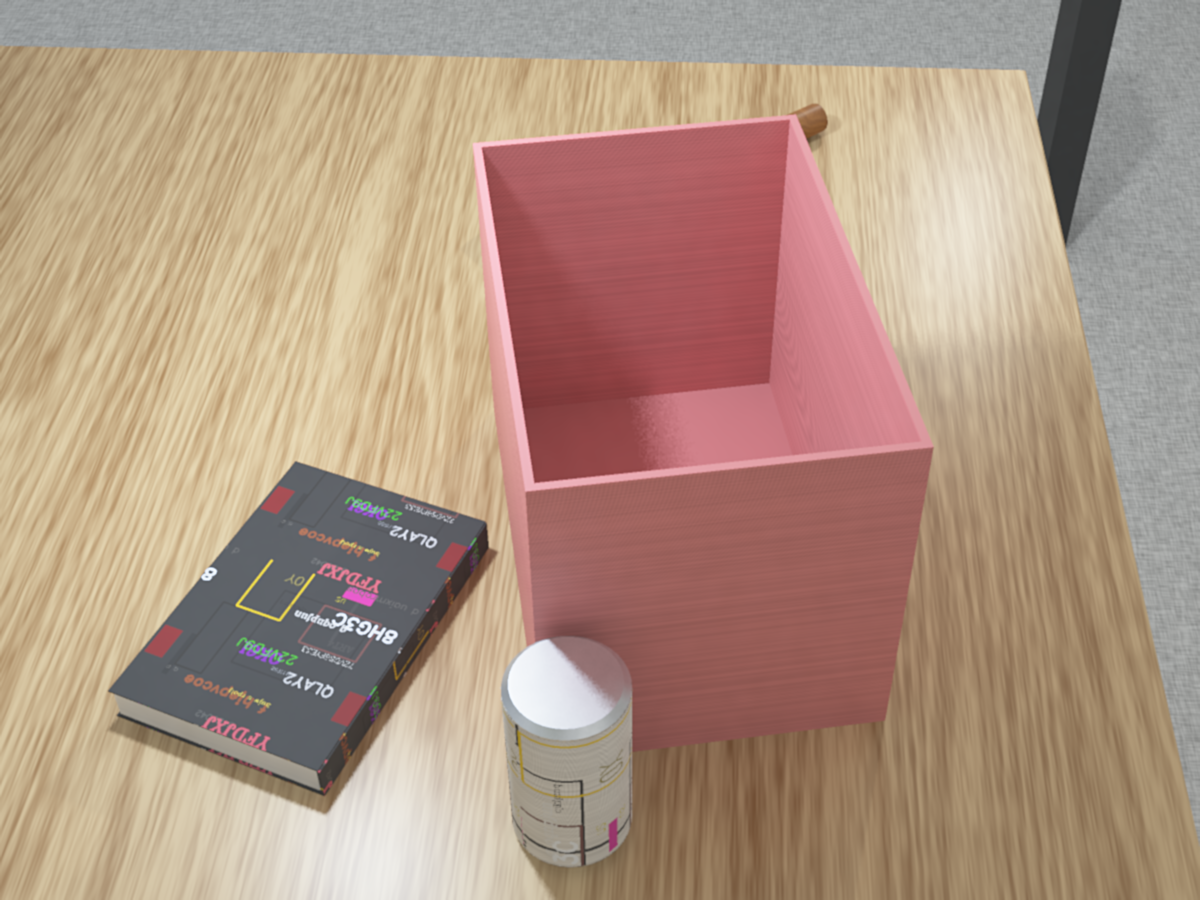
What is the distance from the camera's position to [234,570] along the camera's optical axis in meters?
1.008

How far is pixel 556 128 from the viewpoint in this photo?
1.402m

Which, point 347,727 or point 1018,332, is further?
point 1018,332

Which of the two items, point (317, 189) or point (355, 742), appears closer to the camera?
point (355, 742)

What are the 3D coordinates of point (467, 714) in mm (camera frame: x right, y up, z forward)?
(-77, -155, 957)

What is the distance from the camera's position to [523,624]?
1005 millimetres

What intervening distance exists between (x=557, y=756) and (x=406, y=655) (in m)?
0.191

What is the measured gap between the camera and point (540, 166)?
3.300 feet

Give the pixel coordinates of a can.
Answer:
(569, 749)

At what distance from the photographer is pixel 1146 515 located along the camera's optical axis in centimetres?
227.9

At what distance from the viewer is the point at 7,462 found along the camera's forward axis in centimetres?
111.5

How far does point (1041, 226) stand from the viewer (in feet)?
4.239

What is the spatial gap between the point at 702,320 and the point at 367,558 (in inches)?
11.04

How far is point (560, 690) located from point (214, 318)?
53.4 centimetres

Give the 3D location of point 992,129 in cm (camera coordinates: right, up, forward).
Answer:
(33.4, 27.3, 139.2)

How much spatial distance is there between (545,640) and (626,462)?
0.924ft

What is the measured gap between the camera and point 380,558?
101.4cm

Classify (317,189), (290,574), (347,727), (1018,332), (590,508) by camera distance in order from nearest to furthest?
(590,508) < (347,727) < (290,574) < (1018,332) < (317,189)
